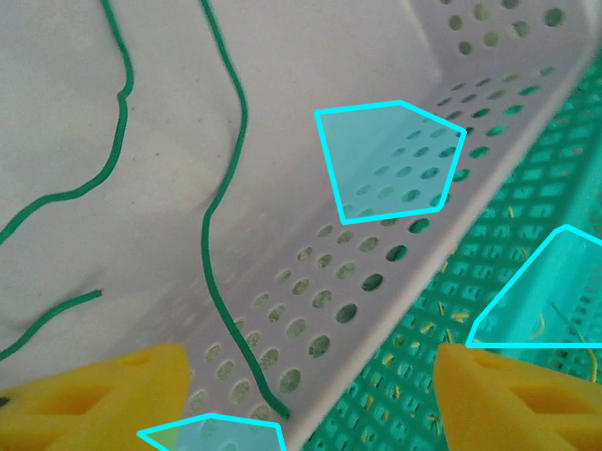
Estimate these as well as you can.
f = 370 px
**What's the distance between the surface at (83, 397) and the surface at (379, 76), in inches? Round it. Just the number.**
8

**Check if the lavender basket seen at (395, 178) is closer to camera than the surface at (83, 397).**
No.

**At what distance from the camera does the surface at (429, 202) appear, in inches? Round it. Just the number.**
6

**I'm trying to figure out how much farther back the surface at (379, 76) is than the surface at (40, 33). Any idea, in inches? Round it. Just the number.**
3

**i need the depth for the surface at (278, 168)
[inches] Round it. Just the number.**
7

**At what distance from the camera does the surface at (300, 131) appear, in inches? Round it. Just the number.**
7

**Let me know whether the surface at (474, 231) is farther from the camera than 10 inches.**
No.

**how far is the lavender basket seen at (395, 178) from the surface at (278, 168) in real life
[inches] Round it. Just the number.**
2

